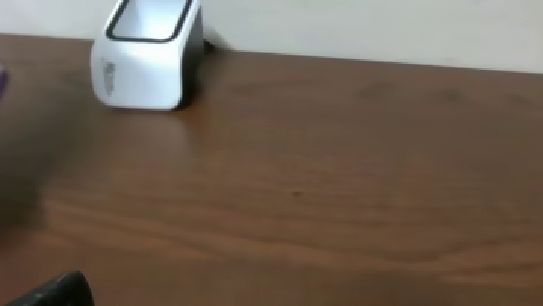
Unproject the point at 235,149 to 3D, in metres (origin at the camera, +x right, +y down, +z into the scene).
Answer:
(-0.030, -0.004, 0.437)

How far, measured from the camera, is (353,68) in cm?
57.0

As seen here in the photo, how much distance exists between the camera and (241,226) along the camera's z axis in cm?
35.6

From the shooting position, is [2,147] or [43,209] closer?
[43,209]

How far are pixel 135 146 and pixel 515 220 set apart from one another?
31.9 centimetres

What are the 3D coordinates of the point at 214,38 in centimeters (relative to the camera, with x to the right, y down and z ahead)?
(-6.9, -14.2, 61.6)

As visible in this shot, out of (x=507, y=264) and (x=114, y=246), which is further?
(x=114, y=246)

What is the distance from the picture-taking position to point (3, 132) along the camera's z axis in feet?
1.530

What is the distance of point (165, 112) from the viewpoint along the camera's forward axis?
1.613 feet

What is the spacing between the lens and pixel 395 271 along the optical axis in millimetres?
316

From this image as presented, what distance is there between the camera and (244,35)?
606 mm

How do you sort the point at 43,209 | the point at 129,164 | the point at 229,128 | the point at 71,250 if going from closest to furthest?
the point at 71,250
the point at 43,209
the point at 129,164
the point at 229,128

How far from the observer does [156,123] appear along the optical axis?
476mm

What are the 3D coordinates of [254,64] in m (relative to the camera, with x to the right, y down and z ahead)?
(-0.018, -0.104, 0.580)

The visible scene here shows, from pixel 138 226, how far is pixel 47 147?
5.55 inches

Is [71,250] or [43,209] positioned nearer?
[71,250]

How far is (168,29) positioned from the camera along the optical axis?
49.0 cm

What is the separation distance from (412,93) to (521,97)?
122 mm

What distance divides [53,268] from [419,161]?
0.285m

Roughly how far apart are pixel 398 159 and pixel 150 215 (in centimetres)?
20.6

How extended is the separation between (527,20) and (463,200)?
0.284 metres

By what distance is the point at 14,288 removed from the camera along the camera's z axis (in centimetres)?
31.8

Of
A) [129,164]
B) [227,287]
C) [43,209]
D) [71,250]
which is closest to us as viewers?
[227,287]
